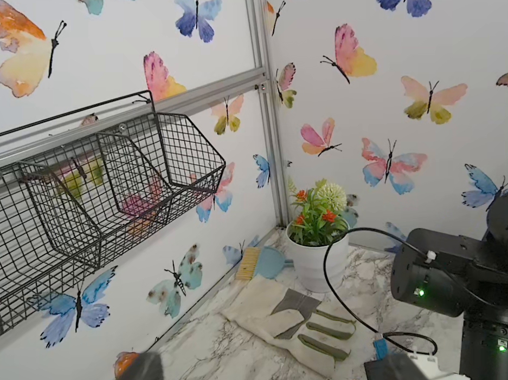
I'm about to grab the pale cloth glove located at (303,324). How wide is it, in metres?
Roughly 0.115m.
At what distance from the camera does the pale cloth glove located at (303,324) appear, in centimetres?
Roughly 67.2cm.
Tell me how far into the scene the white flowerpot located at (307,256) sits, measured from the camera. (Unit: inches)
Roughly 28.0in.
